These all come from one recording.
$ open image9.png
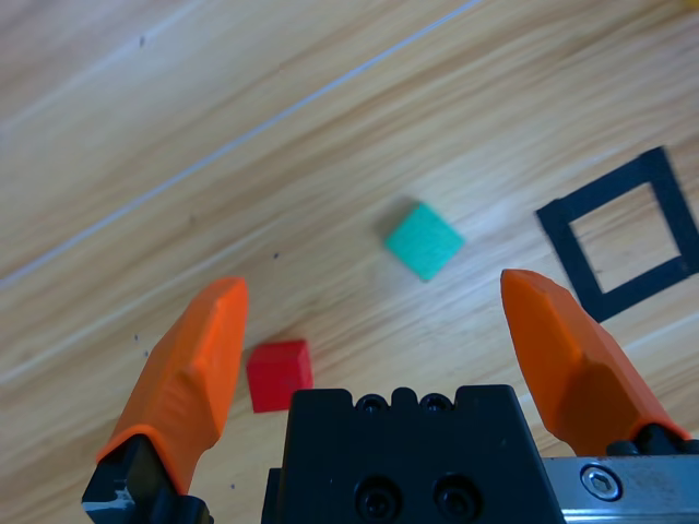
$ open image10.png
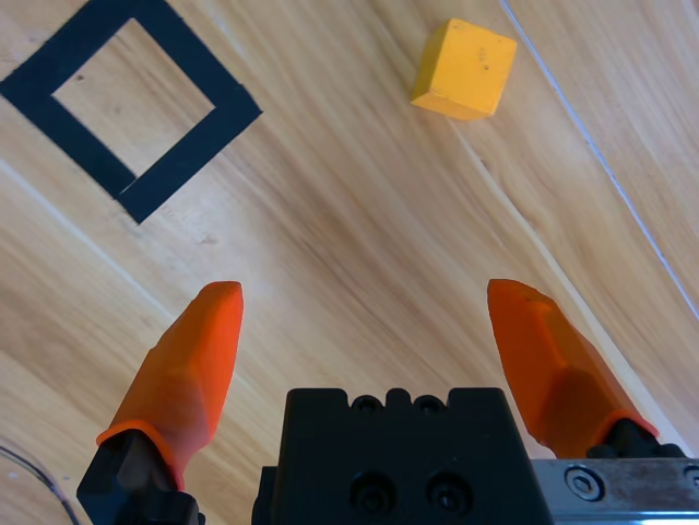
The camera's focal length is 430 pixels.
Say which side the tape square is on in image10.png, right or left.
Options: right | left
left
